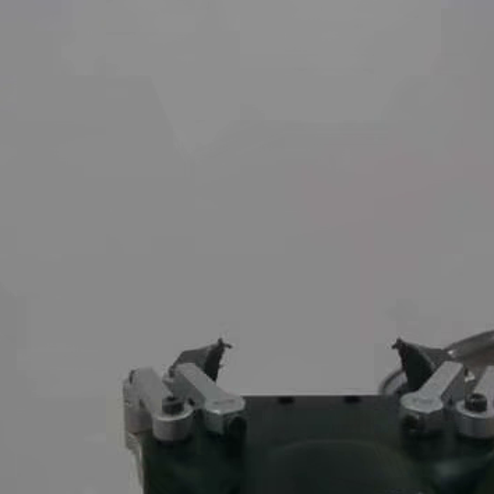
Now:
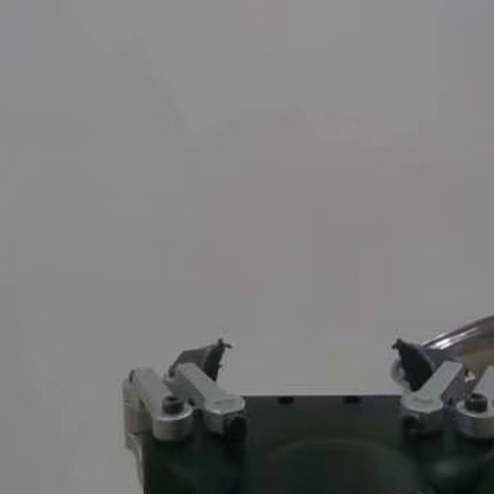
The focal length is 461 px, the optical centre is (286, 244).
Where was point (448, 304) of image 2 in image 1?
[435, 320]
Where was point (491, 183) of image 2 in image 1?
[478, 200]
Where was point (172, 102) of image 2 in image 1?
[161, 117]
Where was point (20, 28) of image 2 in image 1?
[9, 41]
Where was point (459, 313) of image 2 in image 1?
[446, 329]
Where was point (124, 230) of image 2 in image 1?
[112, 245]
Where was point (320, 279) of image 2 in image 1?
[308, 295]
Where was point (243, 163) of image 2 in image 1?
[232, 179]
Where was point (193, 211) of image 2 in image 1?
[181, 226]
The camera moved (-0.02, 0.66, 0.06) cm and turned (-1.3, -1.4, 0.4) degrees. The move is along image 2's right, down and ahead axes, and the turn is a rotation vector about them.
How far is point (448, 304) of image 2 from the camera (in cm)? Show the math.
Match in image 1: (435, 320)
Lens distortion: small
Corrected for the turn = (435, 320) rotated by (1.3, 1.4, -0.4) degrees = (447, 309)
Parallax in y = 309 - 304 = 5 px, too small to triangulate
Estimated depth ≈ 67.3 cm
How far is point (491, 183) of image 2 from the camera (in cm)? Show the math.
Match in image 1: (478, 200)
Lens distortion: small
Corrected for the turn = (478, 200) rotated by (1.3, 1.4, -0.4) degrees = (491, 187)
Parallax in y = 187 - 183 = 4 px, too small to triangulate
Estimated depth ≈ 71.3 cm
